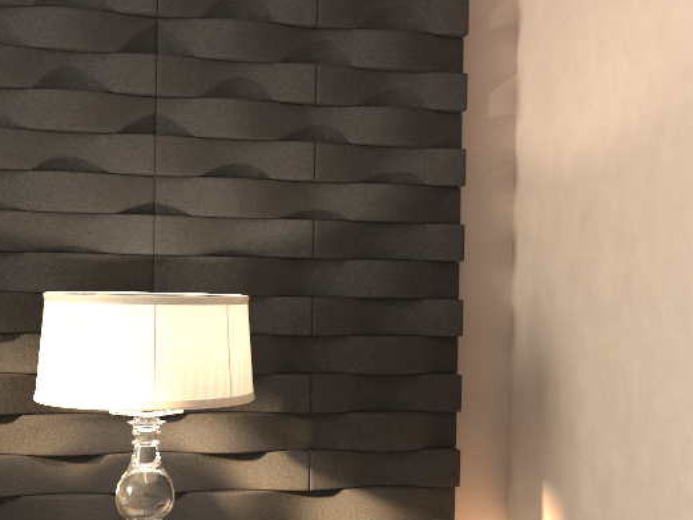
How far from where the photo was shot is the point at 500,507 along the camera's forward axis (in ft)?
10.4

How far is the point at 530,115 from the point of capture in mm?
3062

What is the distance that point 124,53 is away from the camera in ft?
9.70

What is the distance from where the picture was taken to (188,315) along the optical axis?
239cm

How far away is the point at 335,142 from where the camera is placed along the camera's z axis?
3061mm

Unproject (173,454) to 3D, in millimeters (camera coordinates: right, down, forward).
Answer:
(-432, 488, 2962)

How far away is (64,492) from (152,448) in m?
0.51

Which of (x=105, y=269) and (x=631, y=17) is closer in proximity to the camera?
(x=631, y=17)

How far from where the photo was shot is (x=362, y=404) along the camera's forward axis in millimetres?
3060

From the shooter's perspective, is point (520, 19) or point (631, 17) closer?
point (631, 17)

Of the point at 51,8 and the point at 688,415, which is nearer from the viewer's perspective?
the point at 688,415

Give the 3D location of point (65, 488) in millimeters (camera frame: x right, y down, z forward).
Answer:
(-694, 569, 2944)

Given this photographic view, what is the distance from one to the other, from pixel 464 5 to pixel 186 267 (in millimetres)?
997

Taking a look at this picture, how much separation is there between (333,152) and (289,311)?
43 centimetres

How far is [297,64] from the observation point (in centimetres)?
302

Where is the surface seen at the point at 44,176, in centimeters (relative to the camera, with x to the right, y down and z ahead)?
(-73, -20, 292)

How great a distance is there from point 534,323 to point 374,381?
0.45 m

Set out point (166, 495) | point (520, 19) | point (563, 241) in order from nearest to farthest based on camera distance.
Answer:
point (166, 495) < point (563, 241) < point (520, 19)

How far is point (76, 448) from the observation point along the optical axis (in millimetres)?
2911

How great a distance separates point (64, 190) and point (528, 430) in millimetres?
1312

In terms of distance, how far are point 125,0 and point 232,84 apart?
1.07 ft

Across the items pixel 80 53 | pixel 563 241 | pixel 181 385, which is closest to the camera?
pixel 181 385

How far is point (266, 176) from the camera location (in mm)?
3021
